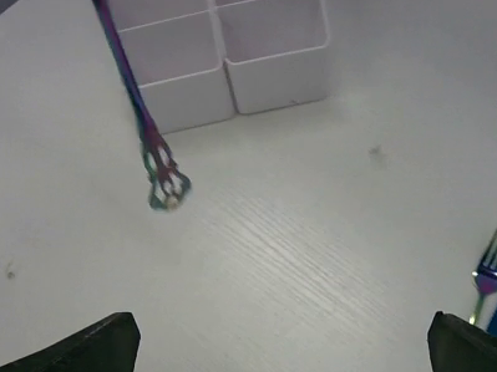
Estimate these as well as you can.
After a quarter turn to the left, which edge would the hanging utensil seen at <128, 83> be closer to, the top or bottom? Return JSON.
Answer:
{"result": "bottom"}
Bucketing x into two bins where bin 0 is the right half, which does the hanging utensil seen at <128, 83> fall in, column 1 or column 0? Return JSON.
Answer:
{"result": "column 1"}
